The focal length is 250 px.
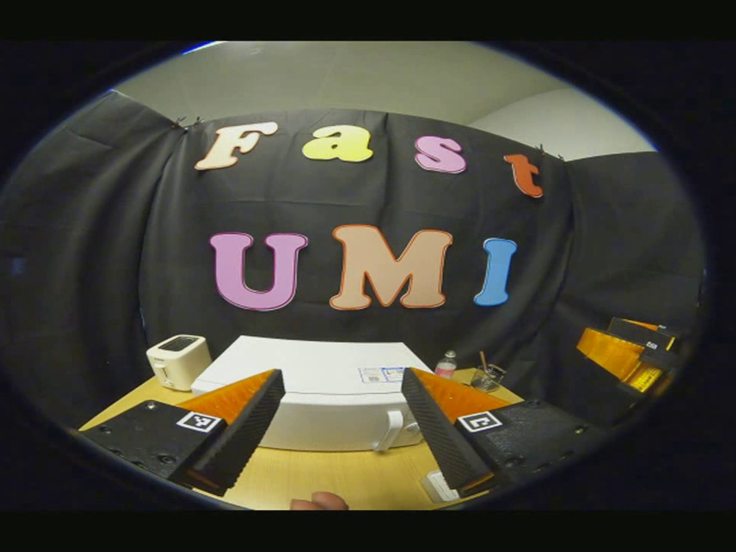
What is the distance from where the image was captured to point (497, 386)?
644mm

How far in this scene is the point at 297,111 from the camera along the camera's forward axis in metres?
0.620

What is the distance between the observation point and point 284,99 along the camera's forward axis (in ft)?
3.124

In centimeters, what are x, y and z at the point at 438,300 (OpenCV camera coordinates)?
(21.6, 8.3, 72.6)

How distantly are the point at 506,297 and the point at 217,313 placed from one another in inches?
37.73

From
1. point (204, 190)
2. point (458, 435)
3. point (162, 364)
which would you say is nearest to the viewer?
point (458, 435)

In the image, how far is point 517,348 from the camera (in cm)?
73.1

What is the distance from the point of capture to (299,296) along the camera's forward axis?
681 millimetres

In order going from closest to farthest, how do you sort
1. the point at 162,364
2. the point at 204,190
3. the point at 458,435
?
the point at 458,435, the point at 162,364, the point at 204,190

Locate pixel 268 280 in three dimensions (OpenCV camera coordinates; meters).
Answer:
(-0.287, 0.013, 0.668)

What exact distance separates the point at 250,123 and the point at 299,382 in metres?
0.884

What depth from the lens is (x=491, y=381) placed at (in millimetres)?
645

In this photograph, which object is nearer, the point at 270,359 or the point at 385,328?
the point at 270,359

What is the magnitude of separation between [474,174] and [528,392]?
0.878 meters

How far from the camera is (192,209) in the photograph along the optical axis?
617mm

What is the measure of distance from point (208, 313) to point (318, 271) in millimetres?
401

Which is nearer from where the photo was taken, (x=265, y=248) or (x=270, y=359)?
(x=270, y=359)

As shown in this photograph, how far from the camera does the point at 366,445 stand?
1.137 feet

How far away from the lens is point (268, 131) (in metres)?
0.620

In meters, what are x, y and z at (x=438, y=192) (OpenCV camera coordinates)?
(0.221, -0.290, 0.695)

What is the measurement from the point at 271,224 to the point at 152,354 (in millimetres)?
546

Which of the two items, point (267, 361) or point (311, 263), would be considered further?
point (311, 263)

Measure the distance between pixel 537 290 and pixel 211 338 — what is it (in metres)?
1.134
